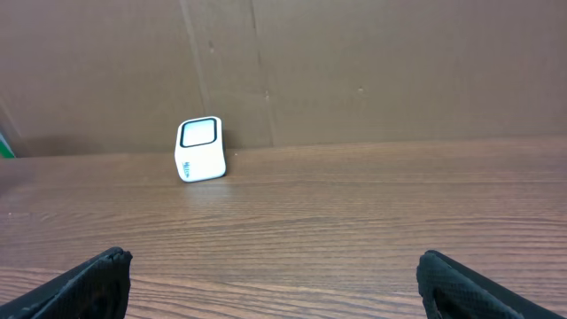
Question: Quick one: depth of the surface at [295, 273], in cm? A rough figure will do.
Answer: 32 cm

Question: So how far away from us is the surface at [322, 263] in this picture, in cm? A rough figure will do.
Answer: 33 cm

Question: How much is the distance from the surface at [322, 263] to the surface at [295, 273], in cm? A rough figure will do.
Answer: 3 cm

